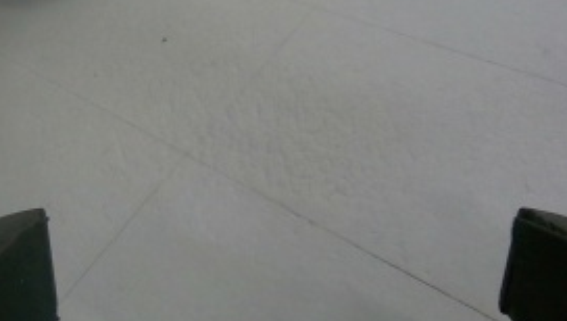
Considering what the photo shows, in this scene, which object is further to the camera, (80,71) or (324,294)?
(80,71)

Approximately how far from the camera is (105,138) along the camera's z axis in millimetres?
179

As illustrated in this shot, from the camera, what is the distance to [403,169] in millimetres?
162

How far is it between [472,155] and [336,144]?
46mm

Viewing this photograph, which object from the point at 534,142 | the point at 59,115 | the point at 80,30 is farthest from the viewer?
the point at 80,30

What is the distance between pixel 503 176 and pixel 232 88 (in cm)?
10.5

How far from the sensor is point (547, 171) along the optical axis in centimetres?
15.9

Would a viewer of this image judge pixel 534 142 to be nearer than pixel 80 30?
Yes

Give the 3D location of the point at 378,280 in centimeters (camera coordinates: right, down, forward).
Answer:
(2.9, 3.7, 14.1)

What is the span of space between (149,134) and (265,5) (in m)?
0.086

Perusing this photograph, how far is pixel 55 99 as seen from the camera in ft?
0.634

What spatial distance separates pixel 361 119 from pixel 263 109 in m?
0.038

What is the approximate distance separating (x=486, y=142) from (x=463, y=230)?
1.42 inches

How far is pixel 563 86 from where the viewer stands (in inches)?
7.02

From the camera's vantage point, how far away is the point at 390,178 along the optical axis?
0.161m

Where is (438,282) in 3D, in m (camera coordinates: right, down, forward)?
(0.046, 0.037, 0.139)

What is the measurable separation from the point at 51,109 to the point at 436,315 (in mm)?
170

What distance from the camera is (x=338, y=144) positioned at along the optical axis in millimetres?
170

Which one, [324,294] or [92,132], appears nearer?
[324,294]

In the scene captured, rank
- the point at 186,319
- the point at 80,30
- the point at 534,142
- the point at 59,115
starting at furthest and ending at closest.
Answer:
the point at 80,30 > the point at 59,115 > the point at 534,142 > the point at 186,319

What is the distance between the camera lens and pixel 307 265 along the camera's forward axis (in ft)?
0.474

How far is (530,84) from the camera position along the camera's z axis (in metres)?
0.180

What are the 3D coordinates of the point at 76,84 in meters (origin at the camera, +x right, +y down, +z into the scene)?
(-0.093, -0.034, 0.198)
